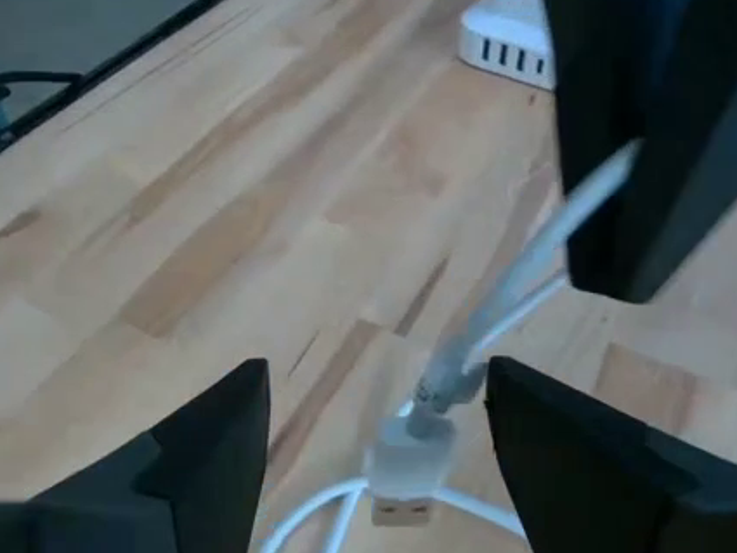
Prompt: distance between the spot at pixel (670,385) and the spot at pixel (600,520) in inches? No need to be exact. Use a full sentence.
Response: Going straight from the spot at pixel (670,385) to the spot at pixel (600,520) covers 6 inches.

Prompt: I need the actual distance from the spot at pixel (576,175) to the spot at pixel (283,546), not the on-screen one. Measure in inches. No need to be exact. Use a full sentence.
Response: The straight-line distance between the spot at pixel (576,175) and the spot at pixel (283,546) is 5 inches.

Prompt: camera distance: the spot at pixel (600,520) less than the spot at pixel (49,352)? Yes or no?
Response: Yes.

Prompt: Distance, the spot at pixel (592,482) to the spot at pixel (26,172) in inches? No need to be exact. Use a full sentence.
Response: A string stretched from the spot at pixel (592,482) to the spot at pixel (26,172) would measure 12 inches.

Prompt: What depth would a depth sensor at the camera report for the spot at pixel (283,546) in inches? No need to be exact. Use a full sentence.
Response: The spot at pixel (283,546) sits 7 inches from the camera.

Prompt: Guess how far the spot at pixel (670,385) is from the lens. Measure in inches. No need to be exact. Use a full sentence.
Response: The picture puts the spot at pixel (670,385) at a depth of 8 inches.

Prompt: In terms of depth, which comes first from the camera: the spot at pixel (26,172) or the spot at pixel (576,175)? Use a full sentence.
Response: Between the spot at pixel (26,172) and the spot at pixel (576,175), the lens is nearest to the spot at pixel (576,175).

